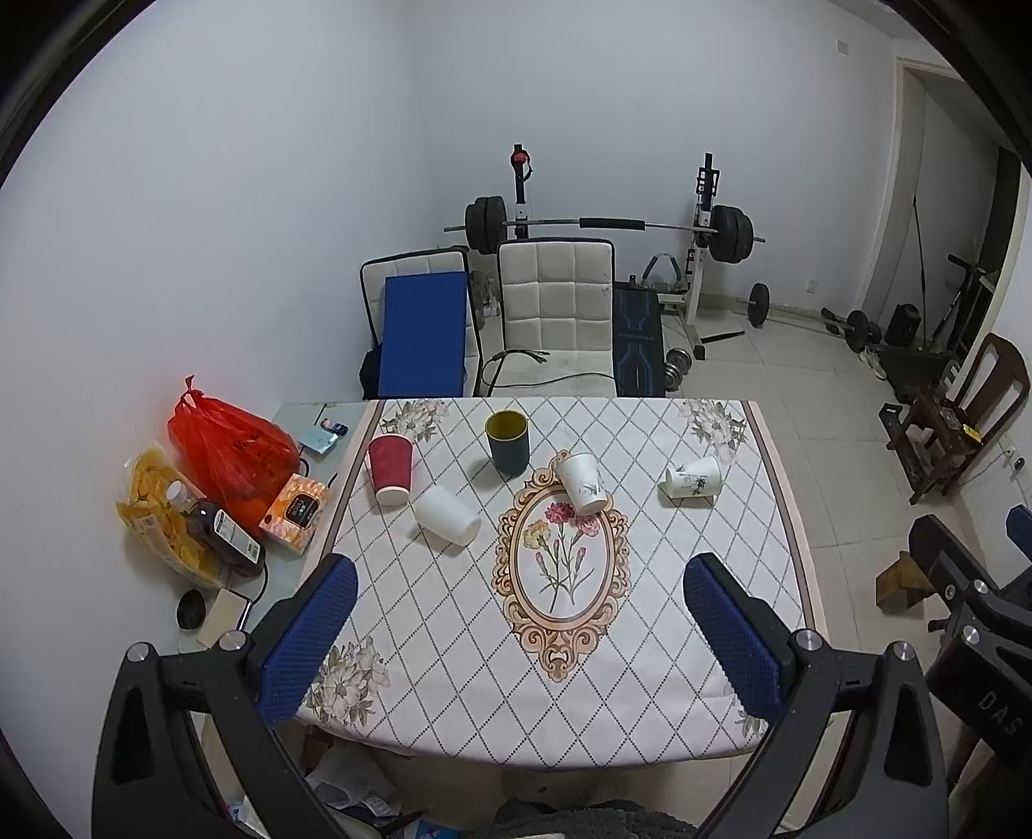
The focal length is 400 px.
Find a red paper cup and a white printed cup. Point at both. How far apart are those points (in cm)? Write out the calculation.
Red paper cup: pixel (391, 468), depth ~ 70.3 cm
White printed cup: pixel (582, 483), depth ~ 65.6 cm
Gap across the image ~ 34.3 cm
Depth gap = 70.3 - 65.6 = 4.7 cm
Total distance = sqrt(gap across the image**2 + depth gap**2) = sqrt(34.3**2 + 4.7**2) = 34.6 cm
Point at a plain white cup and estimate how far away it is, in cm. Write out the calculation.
Pixel: (447, 515)
Edge pixels: (420, 496), (473, 539)
Size in the image = sqrt((473 - 420)**2 + (539 - 496)**2) = 68 px
True size ~ 11.3 cm
Distance from the camera = focal length * true size / size in the image = 400 * 11.3 / 68 = 66.5 cm
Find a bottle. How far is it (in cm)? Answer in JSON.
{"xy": [220, 530], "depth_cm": 53.3}
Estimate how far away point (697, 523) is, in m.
0.641
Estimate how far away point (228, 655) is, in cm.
6.1
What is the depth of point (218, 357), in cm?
71.5
